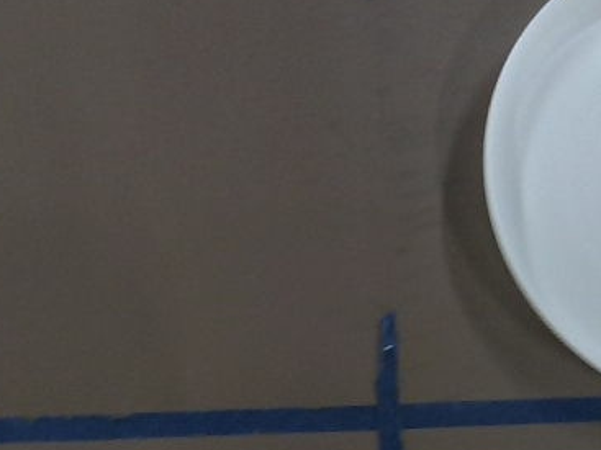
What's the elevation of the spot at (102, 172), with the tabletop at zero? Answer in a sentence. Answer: It's 0.0 cm up.
